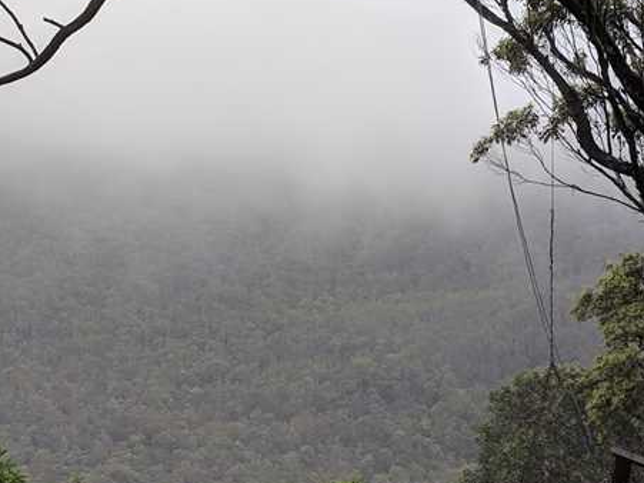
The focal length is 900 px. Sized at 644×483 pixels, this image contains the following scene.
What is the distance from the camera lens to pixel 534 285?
287 inches

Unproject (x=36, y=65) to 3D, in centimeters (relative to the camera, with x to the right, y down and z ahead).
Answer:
(-81, -50, 251)

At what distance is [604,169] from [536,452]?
12.0 metres

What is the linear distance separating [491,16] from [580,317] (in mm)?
5384

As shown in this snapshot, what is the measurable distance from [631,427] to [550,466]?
9.43ft

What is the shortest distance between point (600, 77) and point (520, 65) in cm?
130

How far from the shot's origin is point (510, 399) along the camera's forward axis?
20900 millimetres

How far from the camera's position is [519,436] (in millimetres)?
19932

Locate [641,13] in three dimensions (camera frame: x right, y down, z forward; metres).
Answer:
(2.79, -1.99, 8.15)

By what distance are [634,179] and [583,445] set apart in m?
12.1

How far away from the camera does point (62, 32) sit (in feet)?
8.61

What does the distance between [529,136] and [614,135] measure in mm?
1239

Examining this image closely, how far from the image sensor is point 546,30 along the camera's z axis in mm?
8679

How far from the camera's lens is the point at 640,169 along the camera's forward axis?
8297 mm

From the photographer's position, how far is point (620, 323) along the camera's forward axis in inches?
476

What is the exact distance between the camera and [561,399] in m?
19.1

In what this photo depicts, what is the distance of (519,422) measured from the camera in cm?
2037

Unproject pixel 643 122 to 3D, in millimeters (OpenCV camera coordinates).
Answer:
(2830, -1052, 8214)
